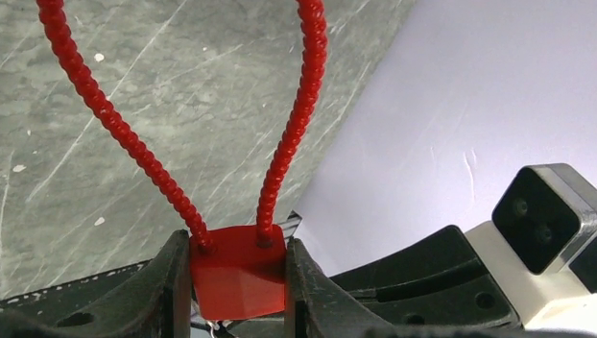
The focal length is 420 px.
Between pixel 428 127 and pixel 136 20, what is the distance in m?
0.531

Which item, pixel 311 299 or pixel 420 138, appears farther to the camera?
pixel 420 138

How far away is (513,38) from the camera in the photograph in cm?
64.9

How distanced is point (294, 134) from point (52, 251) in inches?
12.51

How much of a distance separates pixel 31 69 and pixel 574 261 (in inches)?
12.29

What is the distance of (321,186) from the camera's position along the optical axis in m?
0.793

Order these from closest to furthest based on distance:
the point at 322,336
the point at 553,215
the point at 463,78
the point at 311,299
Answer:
the point at 322,336
the point at 311,299
the point at 553,215
the point at 463,78

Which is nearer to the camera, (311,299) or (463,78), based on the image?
(311,299)

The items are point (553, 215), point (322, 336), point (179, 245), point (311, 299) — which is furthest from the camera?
point (553, 215)

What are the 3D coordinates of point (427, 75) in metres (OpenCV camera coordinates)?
(0.208, -0.151, 0.704)

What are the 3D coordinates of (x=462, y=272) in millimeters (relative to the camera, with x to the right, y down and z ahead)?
(77, 49, 201)

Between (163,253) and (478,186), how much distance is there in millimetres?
642

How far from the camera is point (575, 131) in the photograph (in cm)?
61.7

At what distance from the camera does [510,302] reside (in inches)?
7.54

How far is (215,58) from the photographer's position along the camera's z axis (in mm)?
370

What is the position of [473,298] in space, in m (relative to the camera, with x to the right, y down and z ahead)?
(0.078, 0.058, 0.189)

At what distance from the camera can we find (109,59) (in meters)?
0.283

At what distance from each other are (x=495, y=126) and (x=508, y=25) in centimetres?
14.8

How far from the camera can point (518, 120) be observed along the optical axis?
648 millimetres

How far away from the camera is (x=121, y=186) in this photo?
363mm

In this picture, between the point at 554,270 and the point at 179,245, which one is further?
the point at 554,270

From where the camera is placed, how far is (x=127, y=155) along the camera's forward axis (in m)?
0.348
